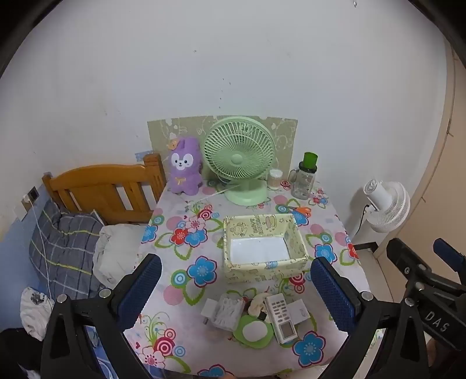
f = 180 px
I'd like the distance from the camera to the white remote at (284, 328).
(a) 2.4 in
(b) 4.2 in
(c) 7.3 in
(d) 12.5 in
d
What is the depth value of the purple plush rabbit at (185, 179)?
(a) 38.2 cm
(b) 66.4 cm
b
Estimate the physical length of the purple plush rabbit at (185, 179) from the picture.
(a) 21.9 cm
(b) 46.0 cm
a
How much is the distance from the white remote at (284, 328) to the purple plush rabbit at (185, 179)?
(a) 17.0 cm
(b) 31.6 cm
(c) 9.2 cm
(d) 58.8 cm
d
